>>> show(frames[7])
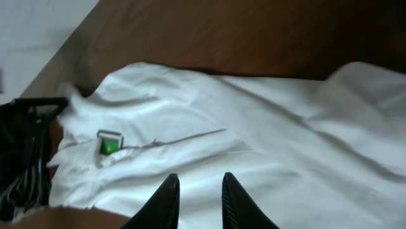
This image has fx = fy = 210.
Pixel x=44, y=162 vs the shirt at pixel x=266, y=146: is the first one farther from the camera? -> Yes
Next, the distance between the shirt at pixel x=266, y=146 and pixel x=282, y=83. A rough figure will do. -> Somewhere around 65 mm.
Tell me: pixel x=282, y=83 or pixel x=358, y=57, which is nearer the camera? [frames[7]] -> It's pixel x=358, y=57.
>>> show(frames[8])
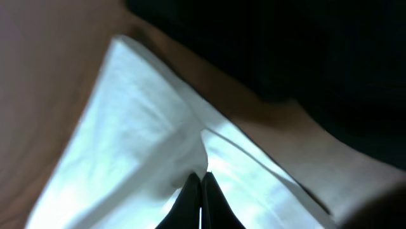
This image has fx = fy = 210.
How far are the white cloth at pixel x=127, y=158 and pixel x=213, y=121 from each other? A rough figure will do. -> About 86 mm, straight-line.
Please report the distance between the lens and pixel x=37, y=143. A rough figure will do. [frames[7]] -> It's about 522 mm away.
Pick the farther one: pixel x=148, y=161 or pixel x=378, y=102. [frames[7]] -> Pixel x=148, y=161 lies farther out.
